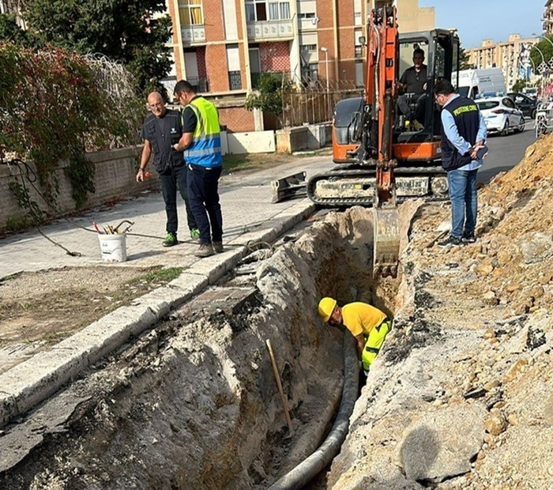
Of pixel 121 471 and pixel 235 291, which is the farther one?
pixel 235 291

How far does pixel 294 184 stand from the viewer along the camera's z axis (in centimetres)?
1115

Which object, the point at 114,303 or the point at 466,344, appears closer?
the point at 466,344

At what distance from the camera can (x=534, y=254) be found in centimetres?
547

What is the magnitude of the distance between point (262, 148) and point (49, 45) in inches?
552

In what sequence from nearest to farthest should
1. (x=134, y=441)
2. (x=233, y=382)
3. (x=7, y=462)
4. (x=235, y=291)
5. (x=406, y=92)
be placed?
1. (x=7, y=462)
2. (x=134, y=441)
3. (x=233, y=382)
4. (x=235, y=291)
5. (x=406, y=92)

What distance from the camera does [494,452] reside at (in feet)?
9.34

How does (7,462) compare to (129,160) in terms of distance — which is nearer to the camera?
(7,462)

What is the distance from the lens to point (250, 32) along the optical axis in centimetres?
3284

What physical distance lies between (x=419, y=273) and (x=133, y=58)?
54.1 feet

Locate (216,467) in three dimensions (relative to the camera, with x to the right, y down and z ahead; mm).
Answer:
(-461, 1718, 4223)

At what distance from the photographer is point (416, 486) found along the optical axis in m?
2.95

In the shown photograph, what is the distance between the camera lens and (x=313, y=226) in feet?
27.7

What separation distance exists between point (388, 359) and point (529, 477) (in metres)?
1.99

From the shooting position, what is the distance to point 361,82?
35969 mm

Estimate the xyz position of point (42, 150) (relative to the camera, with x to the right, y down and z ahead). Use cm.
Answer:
(-395, -159, 923)

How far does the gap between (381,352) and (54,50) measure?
868cm

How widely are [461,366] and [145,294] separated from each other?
297 cm

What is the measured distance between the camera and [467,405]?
10.8 ft

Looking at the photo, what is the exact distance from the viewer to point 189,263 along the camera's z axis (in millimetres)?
6312

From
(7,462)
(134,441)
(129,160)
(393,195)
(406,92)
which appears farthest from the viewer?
(129,160)

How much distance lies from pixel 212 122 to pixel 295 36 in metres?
29.6

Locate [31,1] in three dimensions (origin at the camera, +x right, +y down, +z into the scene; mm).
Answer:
(-8352, -8298, 18609)
